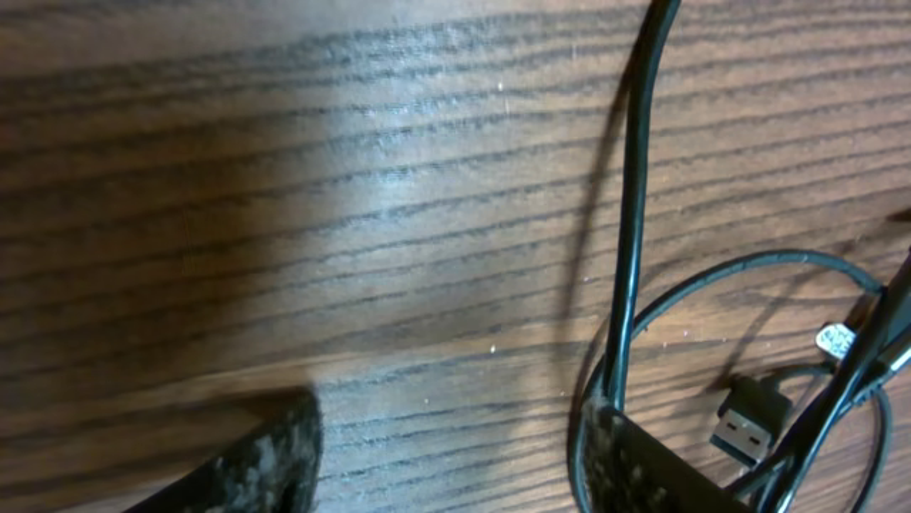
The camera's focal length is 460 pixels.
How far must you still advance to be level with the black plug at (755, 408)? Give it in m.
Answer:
0.030 m.
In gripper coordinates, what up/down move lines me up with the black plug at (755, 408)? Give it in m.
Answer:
0.026 m down.
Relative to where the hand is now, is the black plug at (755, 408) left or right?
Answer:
Right.
